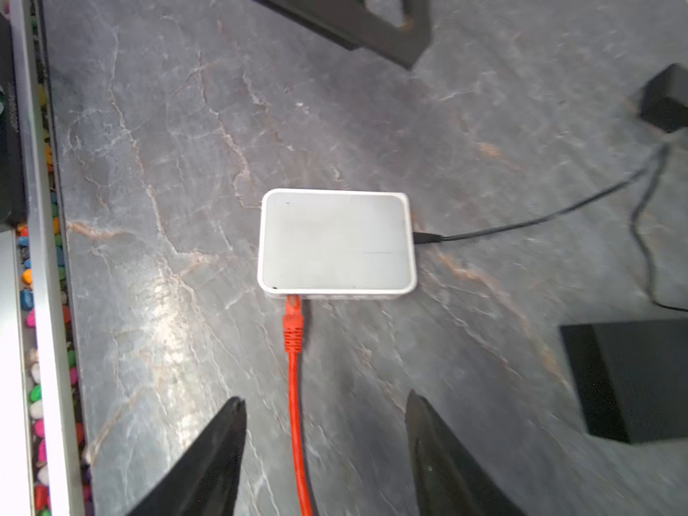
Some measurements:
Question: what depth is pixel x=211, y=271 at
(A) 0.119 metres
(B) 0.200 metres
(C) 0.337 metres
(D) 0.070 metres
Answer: B

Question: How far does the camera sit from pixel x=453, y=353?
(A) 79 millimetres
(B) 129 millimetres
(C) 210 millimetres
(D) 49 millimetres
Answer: C

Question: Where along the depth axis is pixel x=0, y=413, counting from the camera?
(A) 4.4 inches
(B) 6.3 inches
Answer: B

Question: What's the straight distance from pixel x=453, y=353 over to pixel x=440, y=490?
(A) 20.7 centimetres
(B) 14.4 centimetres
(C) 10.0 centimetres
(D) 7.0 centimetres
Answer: B

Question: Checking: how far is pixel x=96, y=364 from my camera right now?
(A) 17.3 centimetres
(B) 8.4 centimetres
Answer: A

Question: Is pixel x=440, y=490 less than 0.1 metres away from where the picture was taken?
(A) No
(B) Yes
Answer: B

